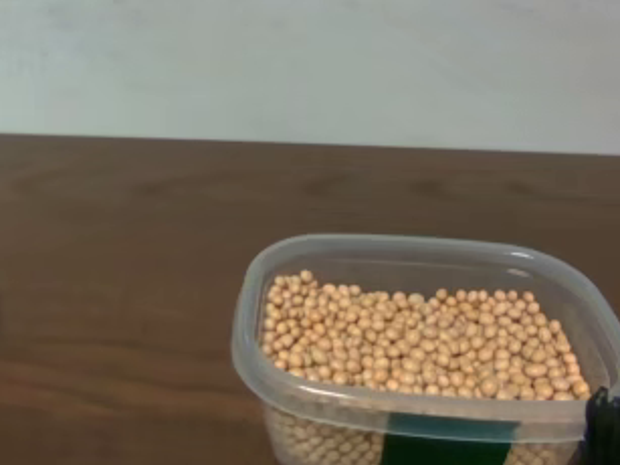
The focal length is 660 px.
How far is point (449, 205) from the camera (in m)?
0.516
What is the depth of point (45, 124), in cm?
63.3
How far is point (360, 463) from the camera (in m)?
0.270
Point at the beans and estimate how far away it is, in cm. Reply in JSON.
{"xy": [425, 338], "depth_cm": 29.1}
